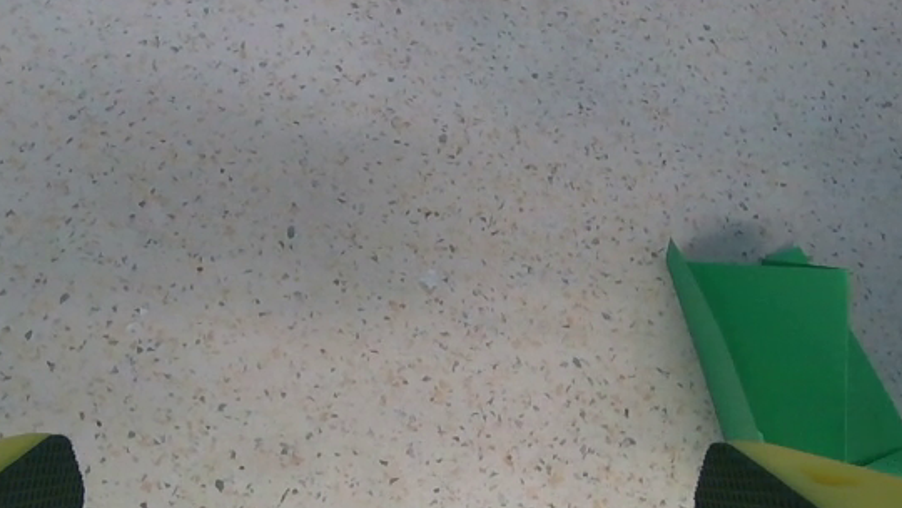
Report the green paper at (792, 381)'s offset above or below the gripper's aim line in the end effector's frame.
96 millimetres down
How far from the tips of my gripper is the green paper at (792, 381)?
230 millimetres
